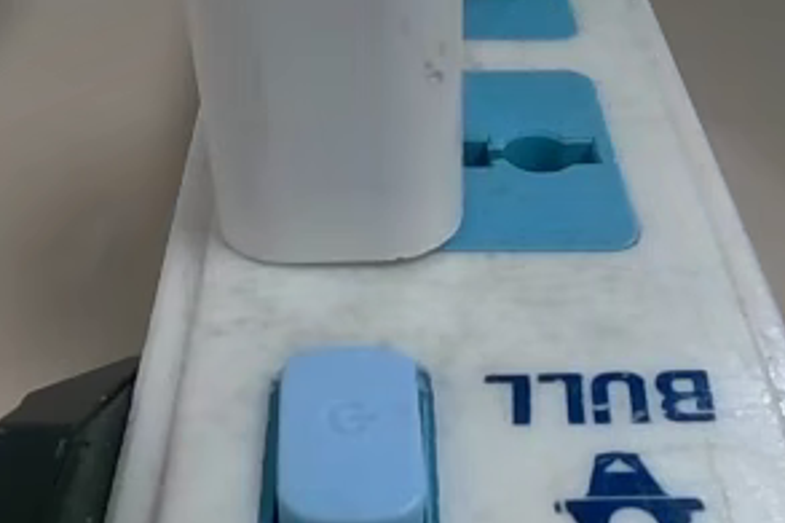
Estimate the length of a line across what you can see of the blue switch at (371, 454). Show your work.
Actual size ≈ 1.1 cm
Edges: (274, 454), (430, 454)
Apparent size = 430 - 274 = 156 px
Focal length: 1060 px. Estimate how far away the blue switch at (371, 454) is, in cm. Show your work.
Depth = focal length × actual size / apparent size = 1060 × 1.1 / 156 = 7.5 cm
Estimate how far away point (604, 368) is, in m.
0.087
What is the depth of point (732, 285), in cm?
9.4
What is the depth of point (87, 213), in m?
0.147
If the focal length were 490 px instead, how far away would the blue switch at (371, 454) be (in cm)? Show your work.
Depth = focal length × actual size / apparent size = 490 × 1.1 / 156 = 3.5 cm
